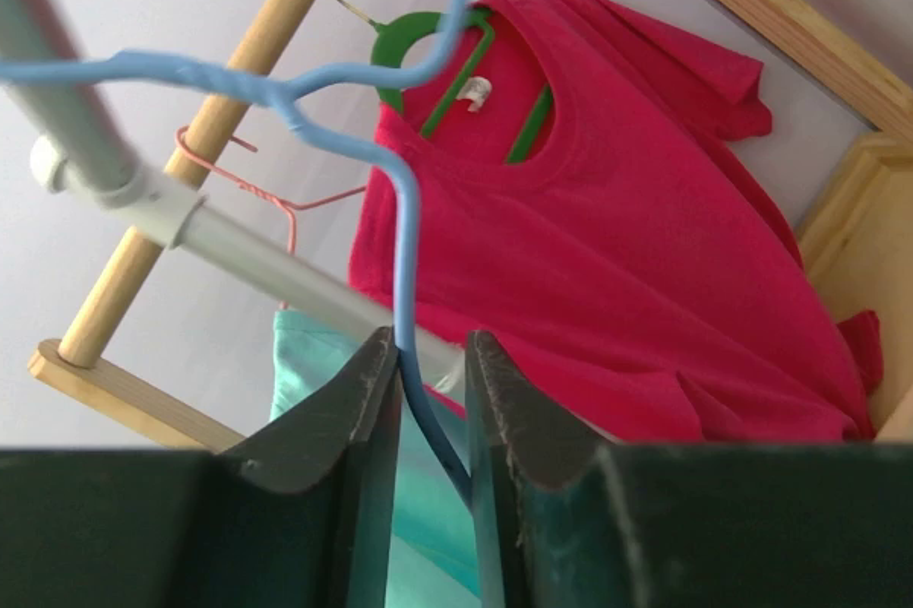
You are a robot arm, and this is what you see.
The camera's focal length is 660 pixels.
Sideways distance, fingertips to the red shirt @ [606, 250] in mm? Right: 118mm.
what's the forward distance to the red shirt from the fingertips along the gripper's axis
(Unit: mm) 223mm.
